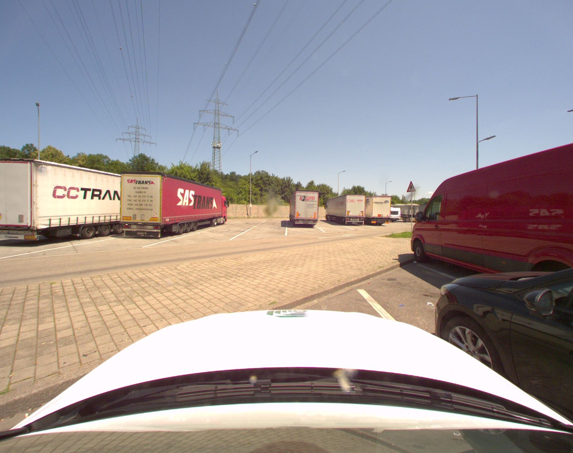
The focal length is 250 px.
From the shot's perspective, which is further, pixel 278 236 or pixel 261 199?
pixel 261 199

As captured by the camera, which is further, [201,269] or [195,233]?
[195,233]

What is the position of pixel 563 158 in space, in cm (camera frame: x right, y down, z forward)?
(402, -98, 364)

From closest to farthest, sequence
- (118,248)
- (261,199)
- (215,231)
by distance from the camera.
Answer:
(118,248)
(215,231)
(261,199)

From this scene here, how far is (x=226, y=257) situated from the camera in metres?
8.09

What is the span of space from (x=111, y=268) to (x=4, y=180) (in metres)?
9.53

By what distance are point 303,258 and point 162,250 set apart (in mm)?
6809

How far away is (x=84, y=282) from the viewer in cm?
515

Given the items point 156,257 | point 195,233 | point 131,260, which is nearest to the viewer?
point 131,260

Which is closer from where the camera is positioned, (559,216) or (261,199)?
(559,216)

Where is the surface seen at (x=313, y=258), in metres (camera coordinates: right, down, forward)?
(0.87, 1.00, 8.14)

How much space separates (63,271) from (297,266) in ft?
21.3

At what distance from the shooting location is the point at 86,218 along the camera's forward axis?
14.3 m

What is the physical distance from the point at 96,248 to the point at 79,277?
24.4 feet

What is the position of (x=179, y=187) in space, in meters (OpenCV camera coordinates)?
(-7.49, -2.69, 17.31)

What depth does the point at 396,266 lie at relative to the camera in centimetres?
741

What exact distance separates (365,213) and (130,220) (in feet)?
84.3

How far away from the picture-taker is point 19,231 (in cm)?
1247

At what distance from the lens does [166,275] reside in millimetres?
5826

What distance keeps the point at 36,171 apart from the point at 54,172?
0.92 meters

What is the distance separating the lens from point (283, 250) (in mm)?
9562

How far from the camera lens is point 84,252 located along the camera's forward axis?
10.6 metres

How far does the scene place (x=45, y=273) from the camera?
660 cm
